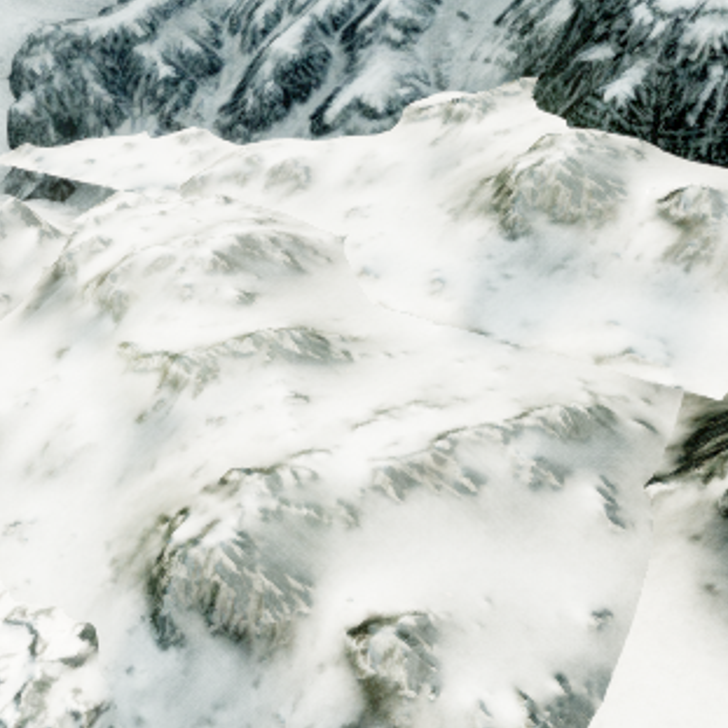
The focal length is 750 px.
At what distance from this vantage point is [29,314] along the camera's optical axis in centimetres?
816

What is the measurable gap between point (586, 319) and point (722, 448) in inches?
73.1

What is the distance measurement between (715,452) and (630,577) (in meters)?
1.03

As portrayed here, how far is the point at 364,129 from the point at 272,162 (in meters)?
1.25

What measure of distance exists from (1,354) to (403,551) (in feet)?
16.8

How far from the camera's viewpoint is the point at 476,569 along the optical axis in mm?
4932

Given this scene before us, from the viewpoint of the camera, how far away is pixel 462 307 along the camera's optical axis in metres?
7.30

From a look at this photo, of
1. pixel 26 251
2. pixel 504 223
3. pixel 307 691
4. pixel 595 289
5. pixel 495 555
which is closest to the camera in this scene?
pixel 307 691

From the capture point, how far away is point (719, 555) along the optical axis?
5.00 metres

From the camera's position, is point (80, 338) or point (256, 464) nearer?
point (256, 464)

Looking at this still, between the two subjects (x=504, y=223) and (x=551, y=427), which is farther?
(x=504, y=223)

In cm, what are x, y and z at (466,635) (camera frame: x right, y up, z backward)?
(57, -160, -455)

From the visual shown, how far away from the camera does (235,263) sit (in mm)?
7672

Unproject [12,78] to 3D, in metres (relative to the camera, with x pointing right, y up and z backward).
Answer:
(-6.12, 4.98, -12.27)

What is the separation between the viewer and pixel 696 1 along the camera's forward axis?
814 centimetres

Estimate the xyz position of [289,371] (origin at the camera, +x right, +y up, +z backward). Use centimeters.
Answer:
(-66, -6, -630)

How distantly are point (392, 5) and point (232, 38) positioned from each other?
2638 mm

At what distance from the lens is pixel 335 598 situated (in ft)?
15.4

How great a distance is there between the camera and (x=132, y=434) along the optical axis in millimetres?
6221

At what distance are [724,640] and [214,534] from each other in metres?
3.02

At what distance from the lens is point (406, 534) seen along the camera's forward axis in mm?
5070

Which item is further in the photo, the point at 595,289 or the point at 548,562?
the point at 595,289

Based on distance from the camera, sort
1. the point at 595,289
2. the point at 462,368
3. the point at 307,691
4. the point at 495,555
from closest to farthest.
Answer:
the point at 307,691 → the point at 495,555 → the point at 462,368 → the point at 595,289
